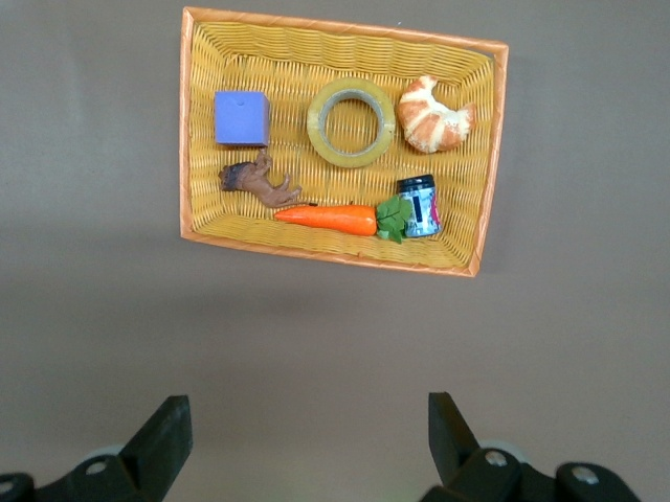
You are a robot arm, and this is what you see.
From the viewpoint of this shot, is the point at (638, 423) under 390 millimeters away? No.
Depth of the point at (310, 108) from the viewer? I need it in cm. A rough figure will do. 51
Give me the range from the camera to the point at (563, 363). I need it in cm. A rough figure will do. 60
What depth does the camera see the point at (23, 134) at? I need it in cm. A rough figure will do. 58
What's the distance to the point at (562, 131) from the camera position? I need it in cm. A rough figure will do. 55
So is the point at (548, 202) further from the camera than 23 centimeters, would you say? Yes.
